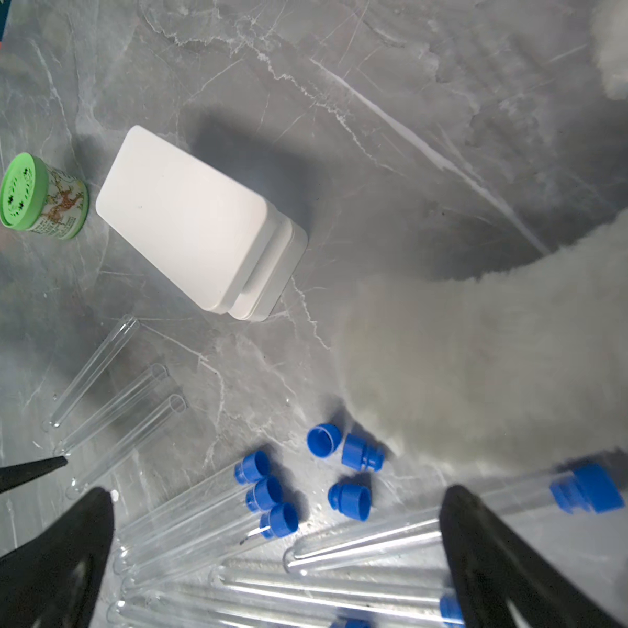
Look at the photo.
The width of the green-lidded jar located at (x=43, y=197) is 8cm.
